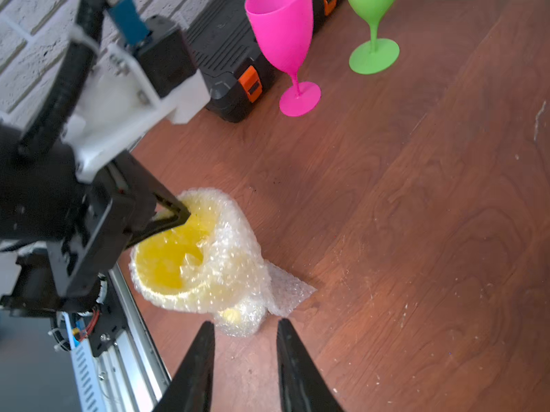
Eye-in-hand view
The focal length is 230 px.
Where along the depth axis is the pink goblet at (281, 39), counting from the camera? The camera is 31.5cm from the pink goblet at (281, 39).
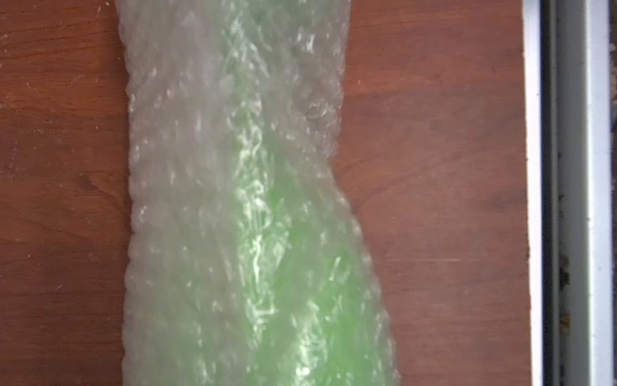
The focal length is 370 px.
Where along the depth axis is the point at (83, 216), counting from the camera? The camera is 16.6cm from the point at (83, 216).
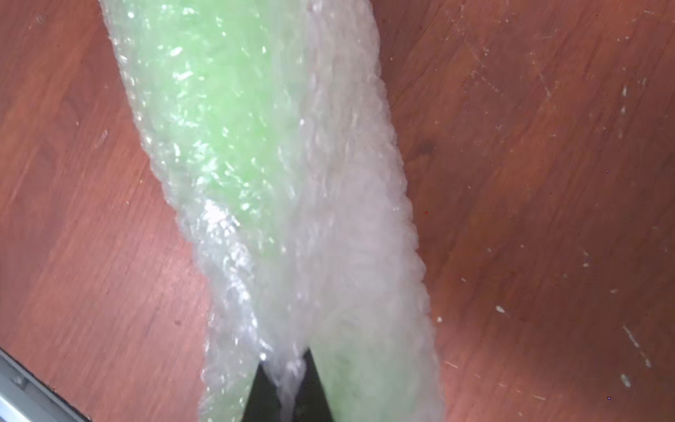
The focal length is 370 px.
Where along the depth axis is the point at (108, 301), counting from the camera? The camera is 19.1cm from the point at (108, 301).
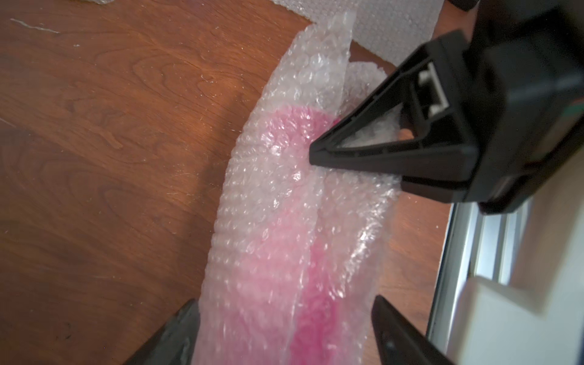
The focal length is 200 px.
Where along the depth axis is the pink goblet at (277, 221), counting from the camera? The camera is 12.6cm from the pink goblet at (277, 221).
